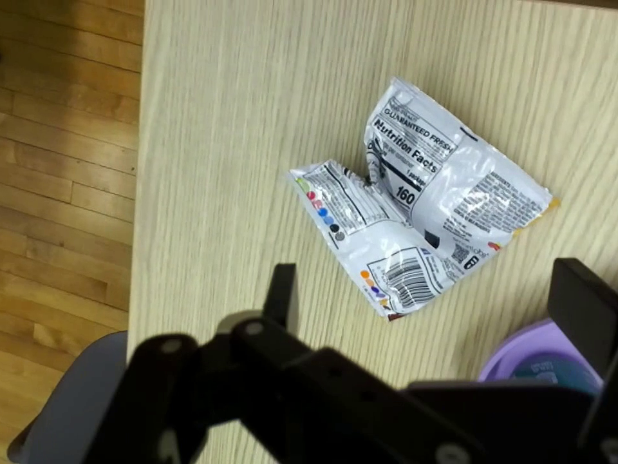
Which sits in front relative to the camera, point x=425, y=183 or point x=82, y=86? Answer in JSON.
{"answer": "point x=425, y=183"}
Let me know the depth of the crumpled silver chip bag located at x=454, y=187. [m] No need to be exact. Answer in JSON.
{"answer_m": 0.26}
Which one is closer up, point x=96, y=81 or point x=254, y=181? Answer in JSON.
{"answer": "point x=254, y=181"}
